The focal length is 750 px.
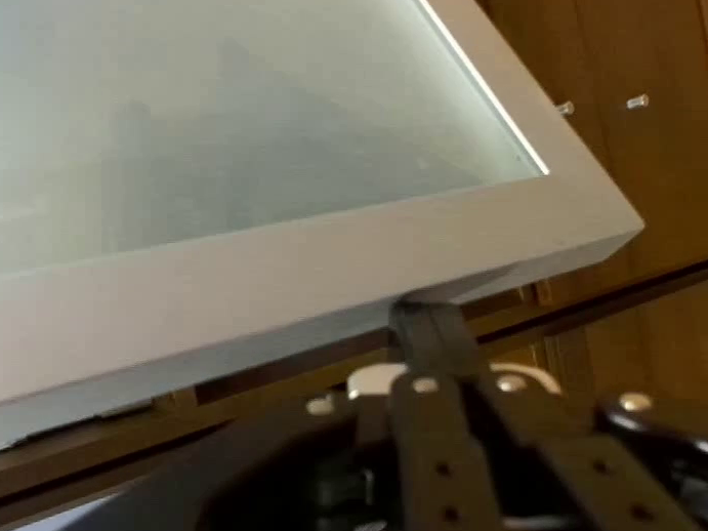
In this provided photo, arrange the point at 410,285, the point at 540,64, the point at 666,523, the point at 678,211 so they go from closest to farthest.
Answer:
the point at 666,523 → the point at 410,285 → the point at 540,64 → the point at 678,211

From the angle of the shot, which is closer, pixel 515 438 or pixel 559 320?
pixel 515 438

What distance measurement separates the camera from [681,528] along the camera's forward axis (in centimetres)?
8.8

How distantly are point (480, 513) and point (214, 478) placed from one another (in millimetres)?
35

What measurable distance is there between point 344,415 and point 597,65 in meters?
0.737

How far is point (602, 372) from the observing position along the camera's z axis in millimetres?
746

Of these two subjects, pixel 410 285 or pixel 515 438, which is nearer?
pixel 515 438

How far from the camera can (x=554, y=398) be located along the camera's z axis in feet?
0.422

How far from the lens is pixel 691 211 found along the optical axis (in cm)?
85.3

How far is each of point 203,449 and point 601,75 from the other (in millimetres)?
754

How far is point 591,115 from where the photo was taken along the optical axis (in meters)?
0.764

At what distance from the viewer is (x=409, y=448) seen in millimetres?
104

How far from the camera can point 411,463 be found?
0.328ft

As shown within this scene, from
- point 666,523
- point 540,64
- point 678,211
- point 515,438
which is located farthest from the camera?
point 678,211

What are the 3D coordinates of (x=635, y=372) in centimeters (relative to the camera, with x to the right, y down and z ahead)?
(27.7, 10.6, 77.5)

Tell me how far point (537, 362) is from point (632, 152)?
0.251 meters

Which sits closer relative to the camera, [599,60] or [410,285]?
[410,285]

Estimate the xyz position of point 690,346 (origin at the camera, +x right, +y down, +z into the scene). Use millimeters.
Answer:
(353, 86, 833)

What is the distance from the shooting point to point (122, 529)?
91 mm

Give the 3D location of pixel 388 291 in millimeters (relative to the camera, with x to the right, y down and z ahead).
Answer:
(7, 5, 154)

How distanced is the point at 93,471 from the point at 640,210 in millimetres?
598

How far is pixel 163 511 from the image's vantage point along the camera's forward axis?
9.4 centimetres

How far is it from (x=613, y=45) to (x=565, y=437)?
2.510 feet
